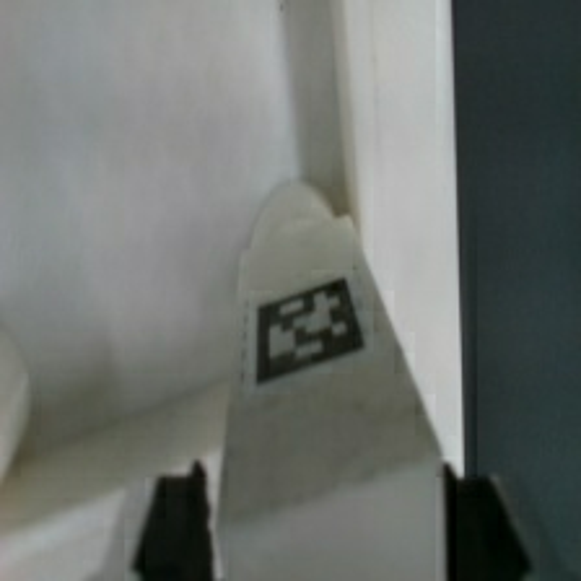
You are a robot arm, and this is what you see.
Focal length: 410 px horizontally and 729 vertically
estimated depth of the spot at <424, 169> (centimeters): 11.5
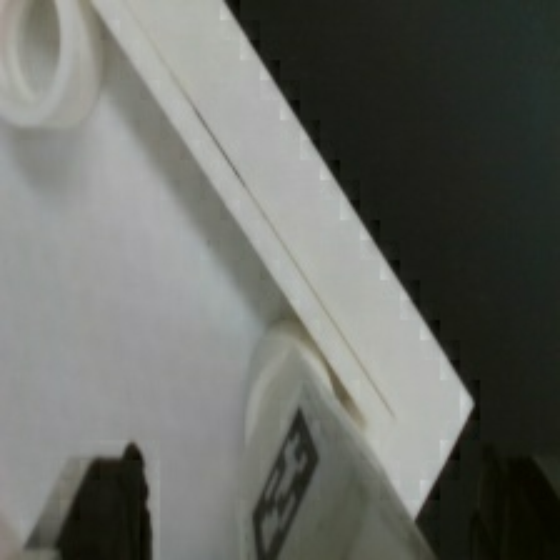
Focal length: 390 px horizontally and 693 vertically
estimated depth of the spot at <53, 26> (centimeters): 15.0
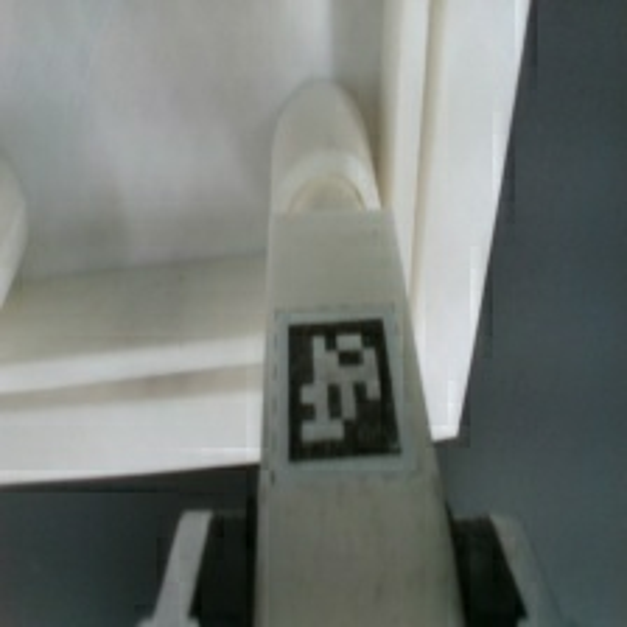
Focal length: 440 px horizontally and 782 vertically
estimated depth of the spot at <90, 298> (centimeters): 16.1
